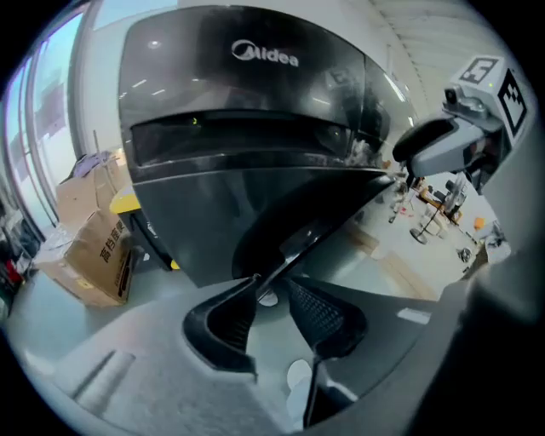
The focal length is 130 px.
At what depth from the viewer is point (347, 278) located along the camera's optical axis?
2.382 feet

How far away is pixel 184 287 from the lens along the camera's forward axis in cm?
60.6

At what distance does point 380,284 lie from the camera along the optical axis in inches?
27.48

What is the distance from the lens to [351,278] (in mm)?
739

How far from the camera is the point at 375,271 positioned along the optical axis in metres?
0.782

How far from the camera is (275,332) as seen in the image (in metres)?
0.491

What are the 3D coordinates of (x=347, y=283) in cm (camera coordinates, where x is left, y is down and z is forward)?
(-48.9, 43.1, 70.1)

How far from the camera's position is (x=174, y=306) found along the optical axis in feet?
1.668

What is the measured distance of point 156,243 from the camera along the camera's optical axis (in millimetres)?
532

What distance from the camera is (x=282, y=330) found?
1.626 feet
